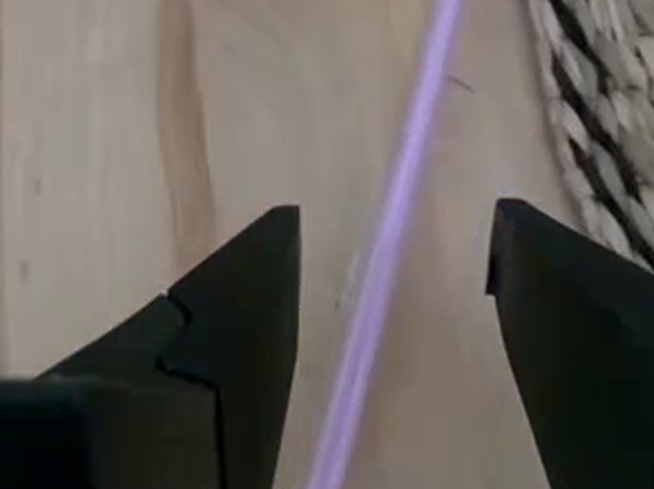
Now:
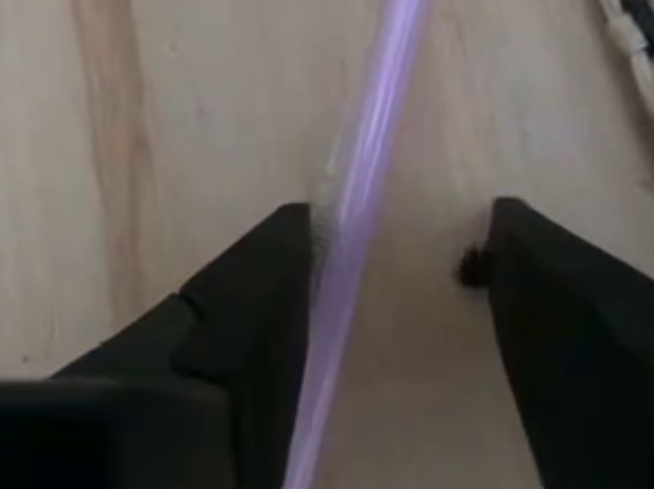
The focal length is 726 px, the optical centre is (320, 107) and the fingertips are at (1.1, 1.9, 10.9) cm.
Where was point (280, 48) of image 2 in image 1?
[319, 179]
